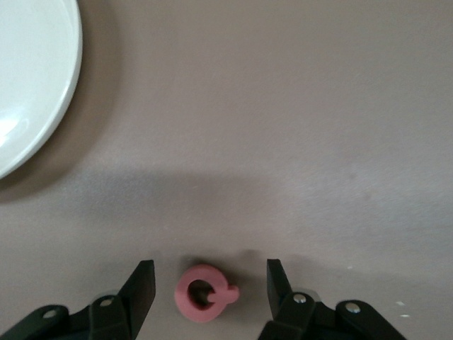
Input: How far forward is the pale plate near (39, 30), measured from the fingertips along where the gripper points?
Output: The pale plate near (39, 30) is 4.3 cm ahead.
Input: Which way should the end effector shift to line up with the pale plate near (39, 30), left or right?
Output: Left, that's it.
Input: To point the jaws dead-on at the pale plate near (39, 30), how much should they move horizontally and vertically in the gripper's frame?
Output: Move 11.9 cm to the left and 15.4 cm up.
